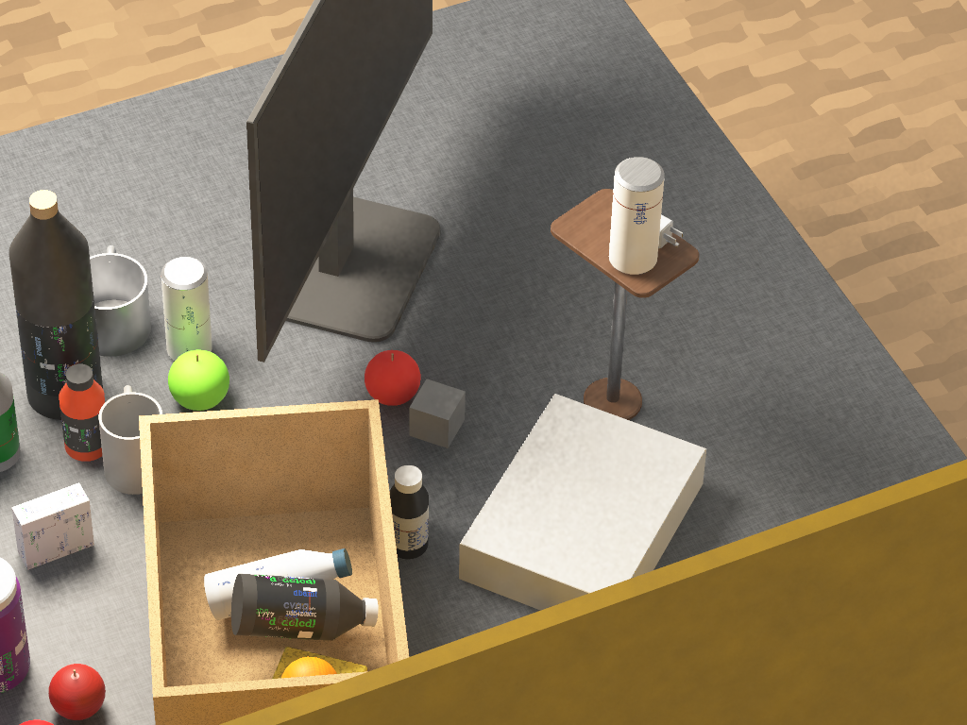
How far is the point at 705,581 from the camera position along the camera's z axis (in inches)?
112.52

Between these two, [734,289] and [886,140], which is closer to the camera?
[734,289]

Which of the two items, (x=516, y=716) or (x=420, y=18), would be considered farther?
(x=420, y=18)

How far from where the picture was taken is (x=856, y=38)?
515.2 cm

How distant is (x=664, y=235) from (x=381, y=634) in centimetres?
53.4

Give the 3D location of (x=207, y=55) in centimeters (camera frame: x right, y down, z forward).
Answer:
(-44.6, -49.7, 509.2)

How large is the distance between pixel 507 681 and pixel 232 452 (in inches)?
28.16

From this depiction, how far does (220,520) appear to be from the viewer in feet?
11.577

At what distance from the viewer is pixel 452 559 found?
3.501 meters

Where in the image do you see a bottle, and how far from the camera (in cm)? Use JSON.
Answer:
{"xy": [53, 302], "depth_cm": 348.8}

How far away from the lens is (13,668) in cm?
334.1

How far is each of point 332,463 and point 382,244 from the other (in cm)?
42.4

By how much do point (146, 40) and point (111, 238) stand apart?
4.386 ft

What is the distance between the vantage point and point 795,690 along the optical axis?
305.9 cm

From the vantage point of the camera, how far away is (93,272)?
3.714m

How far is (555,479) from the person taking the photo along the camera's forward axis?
3.502 meters

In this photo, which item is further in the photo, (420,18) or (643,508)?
(420,18)

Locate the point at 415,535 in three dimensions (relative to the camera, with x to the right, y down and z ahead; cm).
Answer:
(-7.5, 19.1, 347.2)
